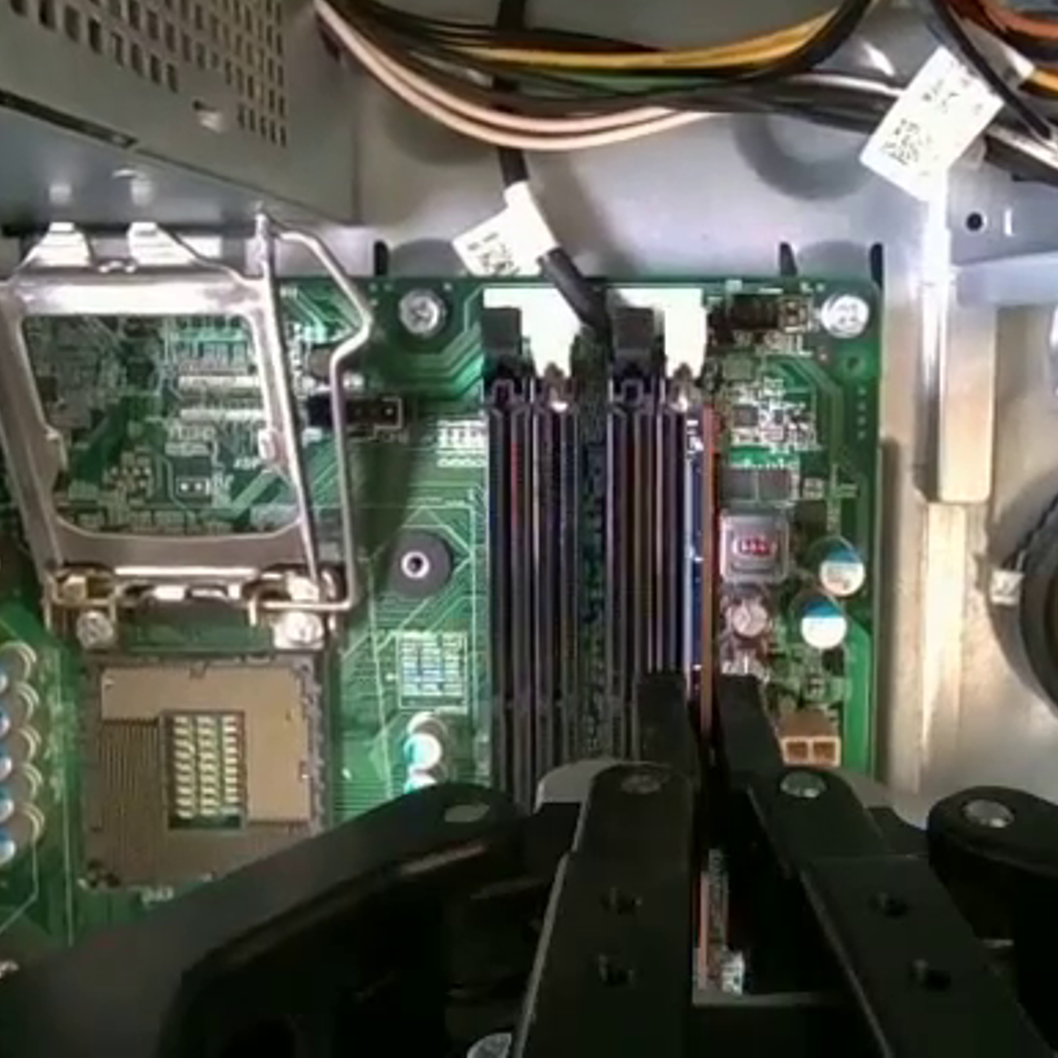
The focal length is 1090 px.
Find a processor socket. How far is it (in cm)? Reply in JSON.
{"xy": [196, 770], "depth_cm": 18.9}
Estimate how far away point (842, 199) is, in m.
0.19
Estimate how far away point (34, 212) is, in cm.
16.4
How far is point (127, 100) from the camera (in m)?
0.10
